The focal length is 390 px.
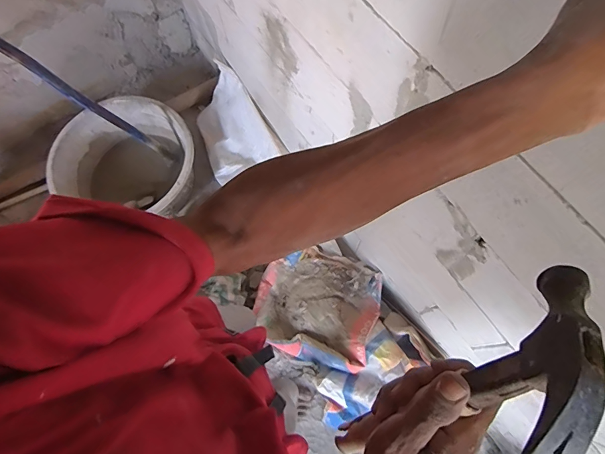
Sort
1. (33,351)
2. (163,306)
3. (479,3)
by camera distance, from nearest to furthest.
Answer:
(33,351)
(163,306)
(479,3)

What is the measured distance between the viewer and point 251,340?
65.3 centimetres

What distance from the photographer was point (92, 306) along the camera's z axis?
208 mm

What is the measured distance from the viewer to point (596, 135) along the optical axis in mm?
366

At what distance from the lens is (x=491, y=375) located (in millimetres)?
241

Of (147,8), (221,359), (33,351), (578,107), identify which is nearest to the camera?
(33,351)

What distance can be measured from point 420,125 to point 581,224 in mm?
323

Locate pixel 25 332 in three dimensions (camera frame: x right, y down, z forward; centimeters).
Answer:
(-12.7, 4.8, 17.8)

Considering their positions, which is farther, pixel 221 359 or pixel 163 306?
pixel 221 359

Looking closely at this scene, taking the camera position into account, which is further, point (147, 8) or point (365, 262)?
point (147, 8)

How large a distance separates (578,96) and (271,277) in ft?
4.129

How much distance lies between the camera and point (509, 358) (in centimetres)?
23.7

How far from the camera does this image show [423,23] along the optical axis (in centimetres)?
48.5

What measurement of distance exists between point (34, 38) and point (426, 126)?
1748 millimetres

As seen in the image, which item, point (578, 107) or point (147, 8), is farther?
point (147, 8)

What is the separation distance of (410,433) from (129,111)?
5.489 feet

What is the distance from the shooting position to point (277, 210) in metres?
0.282

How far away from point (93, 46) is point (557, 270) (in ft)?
6.135

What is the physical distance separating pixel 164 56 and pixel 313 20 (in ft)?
4.413

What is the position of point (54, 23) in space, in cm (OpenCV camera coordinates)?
(-92.9, -76.0, 145.0)

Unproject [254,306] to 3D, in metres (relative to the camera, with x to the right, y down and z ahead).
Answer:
(-0.171, 0.284, 1.377)

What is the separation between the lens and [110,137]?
5.443 ft

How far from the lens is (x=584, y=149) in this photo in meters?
0.387
